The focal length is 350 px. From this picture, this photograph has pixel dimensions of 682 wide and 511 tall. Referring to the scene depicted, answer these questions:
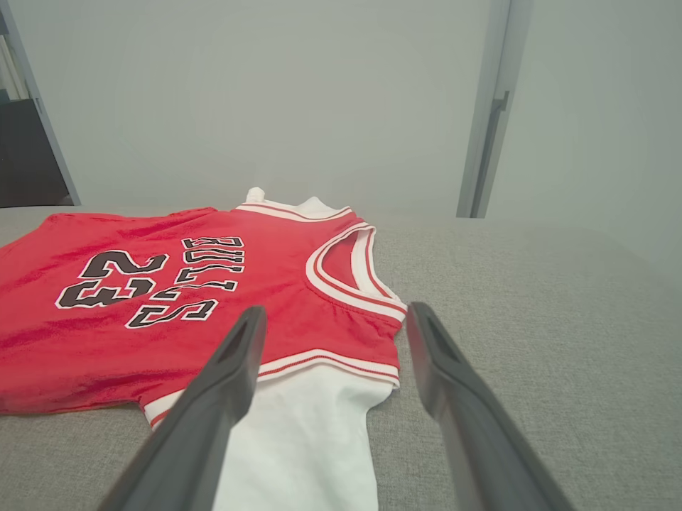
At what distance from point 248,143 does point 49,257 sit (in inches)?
20.42

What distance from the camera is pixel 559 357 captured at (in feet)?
0.834

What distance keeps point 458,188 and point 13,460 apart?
80.8 cm

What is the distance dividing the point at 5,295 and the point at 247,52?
0.617 meters

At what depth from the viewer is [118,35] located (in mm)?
723

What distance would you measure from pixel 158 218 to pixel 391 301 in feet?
1.100

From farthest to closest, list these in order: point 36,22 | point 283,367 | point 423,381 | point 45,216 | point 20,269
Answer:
point 36,22
point 45,216
point 20,269
point 283,367
point 423,381

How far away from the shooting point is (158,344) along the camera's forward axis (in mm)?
242

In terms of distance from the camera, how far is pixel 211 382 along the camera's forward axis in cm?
7.3

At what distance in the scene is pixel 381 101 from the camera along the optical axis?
2.404ft

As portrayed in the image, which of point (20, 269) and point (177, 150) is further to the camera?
point (177, 150)

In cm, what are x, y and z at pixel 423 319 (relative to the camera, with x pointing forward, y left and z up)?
(9.7, -2.3, -1.8)

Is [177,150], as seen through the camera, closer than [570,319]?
No

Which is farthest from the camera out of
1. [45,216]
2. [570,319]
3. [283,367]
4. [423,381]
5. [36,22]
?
[36,22]

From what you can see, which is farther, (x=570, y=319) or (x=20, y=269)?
(x=20, y=269)

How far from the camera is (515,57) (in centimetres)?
67.7

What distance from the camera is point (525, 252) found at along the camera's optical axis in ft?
1.317

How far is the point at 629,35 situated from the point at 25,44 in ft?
3.950

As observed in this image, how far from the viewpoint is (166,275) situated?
32.4cm

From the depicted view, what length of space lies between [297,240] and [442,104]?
0.505 metres

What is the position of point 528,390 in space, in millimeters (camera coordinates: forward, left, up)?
(227, -124, -90)

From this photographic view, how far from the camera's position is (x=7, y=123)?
1265mm

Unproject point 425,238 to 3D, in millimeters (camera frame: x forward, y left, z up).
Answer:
(424, -101, 19)
